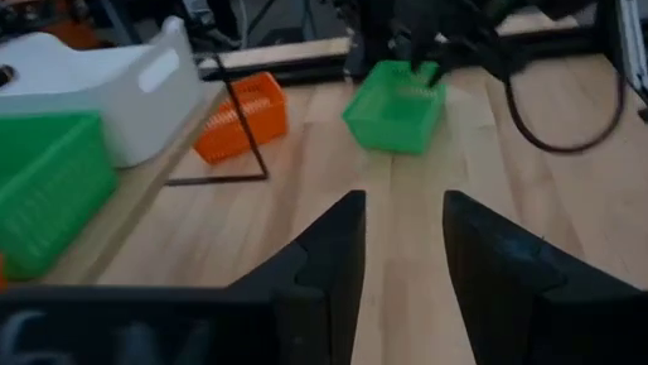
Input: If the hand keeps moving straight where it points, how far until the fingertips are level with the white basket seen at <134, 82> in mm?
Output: Approximately 218 mm.
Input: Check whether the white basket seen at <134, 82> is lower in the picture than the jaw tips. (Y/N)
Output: N.
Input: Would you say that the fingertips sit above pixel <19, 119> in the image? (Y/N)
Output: N.
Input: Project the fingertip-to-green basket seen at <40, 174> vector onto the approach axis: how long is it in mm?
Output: Roughly 137 mm ahead of the tips.
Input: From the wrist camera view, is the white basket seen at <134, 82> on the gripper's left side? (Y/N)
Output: Y
